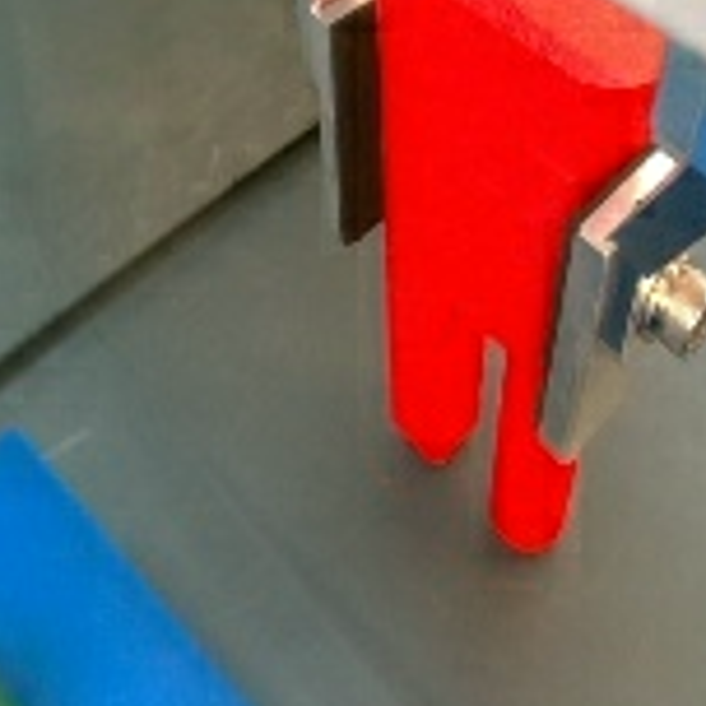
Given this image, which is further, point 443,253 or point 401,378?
point 401,378

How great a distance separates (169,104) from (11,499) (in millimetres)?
130

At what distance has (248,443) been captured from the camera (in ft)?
0.686

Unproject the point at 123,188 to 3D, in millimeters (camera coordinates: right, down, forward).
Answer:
(-71, -38, 238)

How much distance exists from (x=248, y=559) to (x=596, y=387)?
10.2 cm

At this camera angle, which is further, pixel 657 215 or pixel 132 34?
pixel 132 34

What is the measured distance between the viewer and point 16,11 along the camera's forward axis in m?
0.226

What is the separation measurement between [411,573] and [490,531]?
2.3 centimetres

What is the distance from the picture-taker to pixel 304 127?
0.876 ft

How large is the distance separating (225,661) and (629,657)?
9.9 cm

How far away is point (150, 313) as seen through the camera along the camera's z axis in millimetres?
238

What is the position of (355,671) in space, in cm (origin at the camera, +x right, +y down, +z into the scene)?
(0.1, 5.8, 17.2)

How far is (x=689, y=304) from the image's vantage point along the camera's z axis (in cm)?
10.4

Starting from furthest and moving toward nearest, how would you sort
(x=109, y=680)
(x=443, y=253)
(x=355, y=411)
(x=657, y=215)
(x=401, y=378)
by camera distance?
(x=355, y=411) → (x=401, y=378) → (x=443, y=253) → (x=109, y=680) → (x=657, y=215)

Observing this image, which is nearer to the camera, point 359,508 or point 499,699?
point 499,699

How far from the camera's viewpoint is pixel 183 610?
7.25 inches

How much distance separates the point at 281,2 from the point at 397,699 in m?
0.183

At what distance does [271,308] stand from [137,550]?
7.1cm

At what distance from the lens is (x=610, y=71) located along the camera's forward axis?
0.109m

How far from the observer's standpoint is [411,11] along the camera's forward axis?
0.132 metres

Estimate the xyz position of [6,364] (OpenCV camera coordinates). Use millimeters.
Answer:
(-102, 3, 224)

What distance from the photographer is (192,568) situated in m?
0.190

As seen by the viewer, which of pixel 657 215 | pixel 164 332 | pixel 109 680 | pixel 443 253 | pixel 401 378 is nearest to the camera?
pixel 657 215
